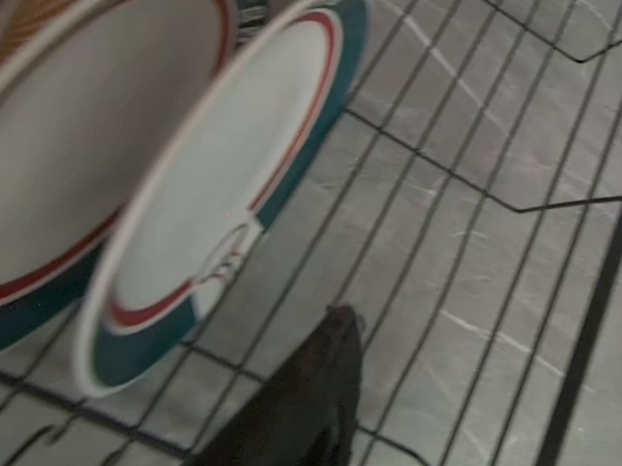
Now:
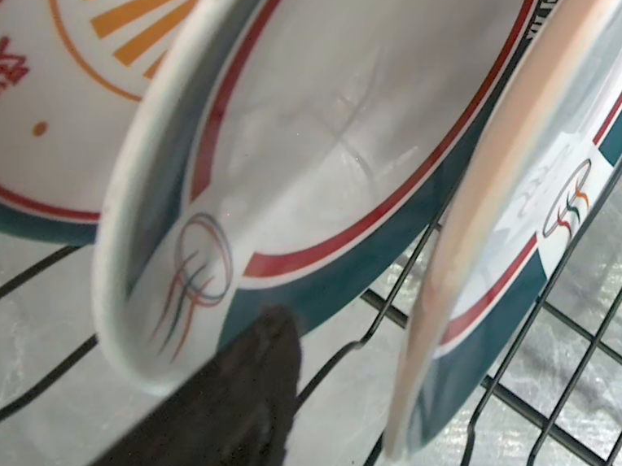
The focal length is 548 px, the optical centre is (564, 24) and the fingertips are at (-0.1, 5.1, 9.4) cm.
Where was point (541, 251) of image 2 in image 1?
[197, 295]
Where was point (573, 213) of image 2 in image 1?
[227, 267]
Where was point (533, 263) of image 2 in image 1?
[188, 303]
